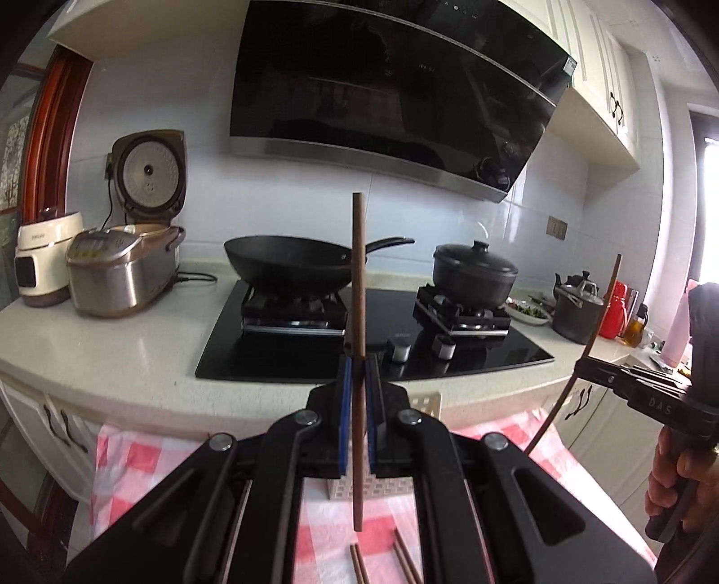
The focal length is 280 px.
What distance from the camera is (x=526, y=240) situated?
1078 millimetres

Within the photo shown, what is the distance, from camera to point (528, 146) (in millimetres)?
673

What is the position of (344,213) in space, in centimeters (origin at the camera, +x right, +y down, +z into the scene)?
(-4.2, -26.5, 85.3)

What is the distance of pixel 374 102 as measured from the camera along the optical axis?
0.57 m

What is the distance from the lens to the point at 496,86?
512 millimetres

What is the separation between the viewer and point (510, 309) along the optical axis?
852mm

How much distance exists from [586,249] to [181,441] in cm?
177.7

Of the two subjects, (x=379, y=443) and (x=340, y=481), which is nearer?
(x=379, y=443)

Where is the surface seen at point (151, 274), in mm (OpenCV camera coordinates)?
(-464, -49, 492)

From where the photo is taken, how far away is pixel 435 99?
0.56 meters

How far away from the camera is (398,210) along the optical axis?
0.89 m

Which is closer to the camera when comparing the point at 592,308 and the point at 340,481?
the point at 340,481

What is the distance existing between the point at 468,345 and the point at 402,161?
21.09 inches

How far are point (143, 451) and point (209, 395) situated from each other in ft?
0.55

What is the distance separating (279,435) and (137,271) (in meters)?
0.58

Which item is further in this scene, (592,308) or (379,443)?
(592,308)

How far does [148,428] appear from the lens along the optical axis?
1.019ft

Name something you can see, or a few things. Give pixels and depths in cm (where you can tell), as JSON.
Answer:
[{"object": "pale counter", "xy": [113, 351]}, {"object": "brown wooden chopstick", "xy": [358, 288]}, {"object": "red-checked tablecloth", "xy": [135, 467]}, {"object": "range hood", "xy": [387, 90], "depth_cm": 54.2}, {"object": "wok", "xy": [288, 265], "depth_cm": 44.1}]
